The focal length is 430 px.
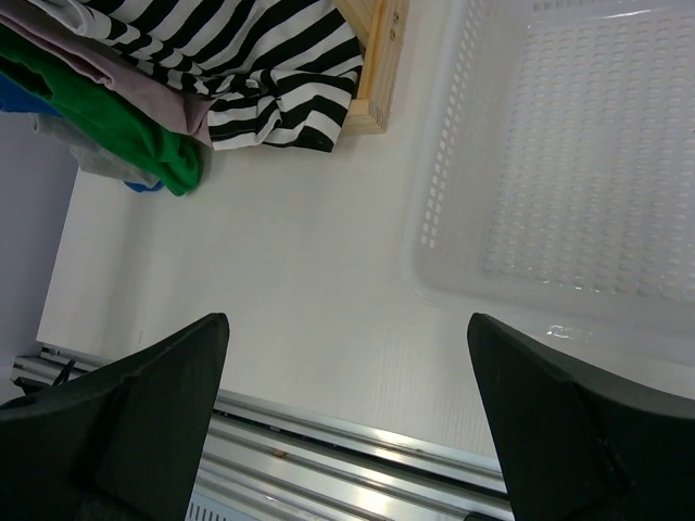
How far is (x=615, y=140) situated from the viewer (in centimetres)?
37.7

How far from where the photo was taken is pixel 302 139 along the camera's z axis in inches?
18.33

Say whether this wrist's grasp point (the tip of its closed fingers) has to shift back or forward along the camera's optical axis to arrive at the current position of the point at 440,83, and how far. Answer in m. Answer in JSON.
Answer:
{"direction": "forward", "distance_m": 0.209}

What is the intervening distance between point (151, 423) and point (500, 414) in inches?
3.54

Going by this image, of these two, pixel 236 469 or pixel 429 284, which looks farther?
pixel 236 469

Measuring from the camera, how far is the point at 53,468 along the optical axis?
6.3 centimetres

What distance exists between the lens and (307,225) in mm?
524

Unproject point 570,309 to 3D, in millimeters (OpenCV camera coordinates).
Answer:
(193, 39, 372)

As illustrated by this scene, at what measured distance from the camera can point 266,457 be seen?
1.599 ft

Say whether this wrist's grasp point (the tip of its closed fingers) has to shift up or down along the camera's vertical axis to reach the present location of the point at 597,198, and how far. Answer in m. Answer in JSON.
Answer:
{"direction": "up", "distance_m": 0.079}

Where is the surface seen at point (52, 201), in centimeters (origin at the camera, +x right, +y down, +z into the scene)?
(-57.2, -12.2, 80.3)

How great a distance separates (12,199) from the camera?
0.75 metres

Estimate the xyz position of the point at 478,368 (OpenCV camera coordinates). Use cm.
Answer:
(4.2, 3.4, 14.0)

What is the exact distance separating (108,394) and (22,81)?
48.0cm

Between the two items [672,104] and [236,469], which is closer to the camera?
[672,104]

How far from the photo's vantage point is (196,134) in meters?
0.55

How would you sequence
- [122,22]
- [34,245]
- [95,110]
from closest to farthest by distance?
[122,22], [95,110], [34,245]

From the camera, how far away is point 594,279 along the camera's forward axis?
365 millimetres

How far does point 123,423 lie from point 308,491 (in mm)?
431

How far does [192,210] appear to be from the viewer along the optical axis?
0.63 metres

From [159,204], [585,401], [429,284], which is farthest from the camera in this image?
[159,204]

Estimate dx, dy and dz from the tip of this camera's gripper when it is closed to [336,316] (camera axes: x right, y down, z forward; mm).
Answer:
(-16, 38, 332)

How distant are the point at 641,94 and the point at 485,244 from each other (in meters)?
0.19

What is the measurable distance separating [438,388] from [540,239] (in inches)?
6.74

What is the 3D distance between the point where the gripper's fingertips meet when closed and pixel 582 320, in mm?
203

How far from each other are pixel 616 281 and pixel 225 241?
46.0cm
